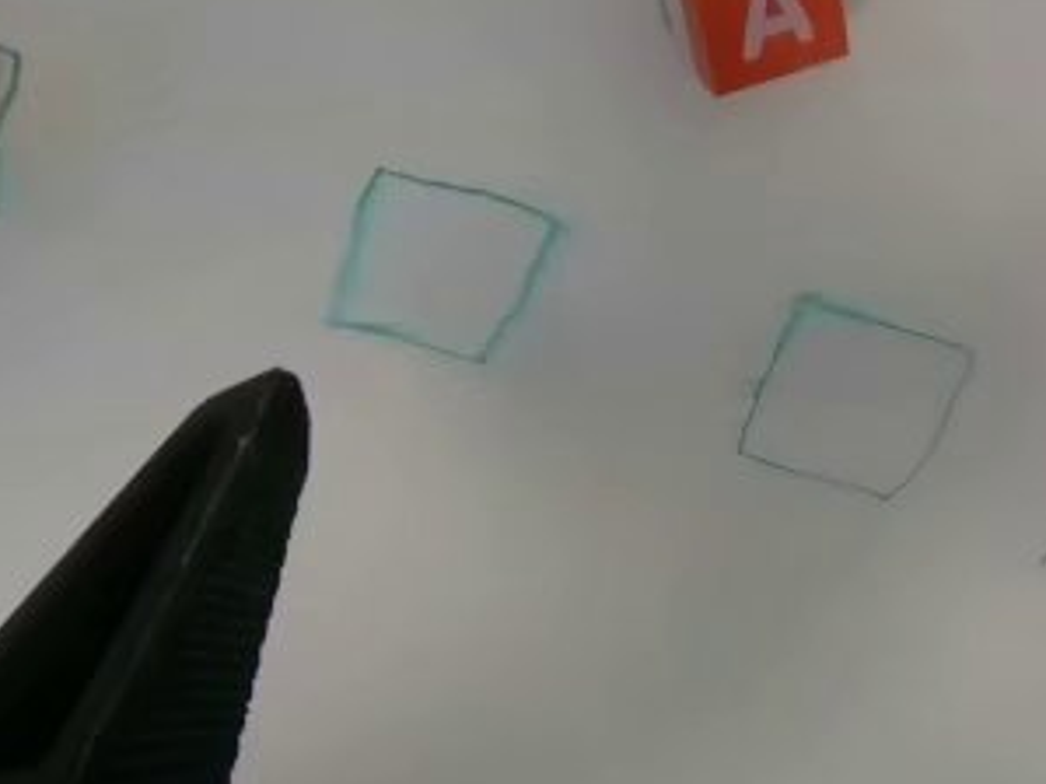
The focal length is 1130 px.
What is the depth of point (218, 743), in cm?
9.8
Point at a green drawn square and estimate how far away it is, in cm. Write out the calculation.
Pixel: (348, 299)
Edges: (351, 243), (534, 290)
Size in the image = √((534 − 351)² + (290 − 243)²) = 189 px
Real size ≈ 4.3 cm
Depth = focal length × real size / size in the image = 1130 × 4.3 / 189 = 25.7 cm
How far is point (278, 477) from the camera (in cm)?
11.8
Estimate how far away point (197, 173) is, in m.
0.24
